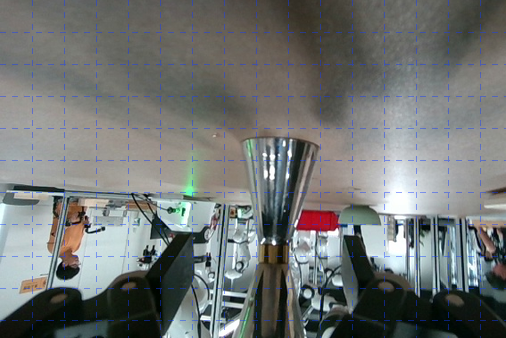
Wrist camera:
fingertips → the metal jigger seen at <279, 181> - 1.6 in
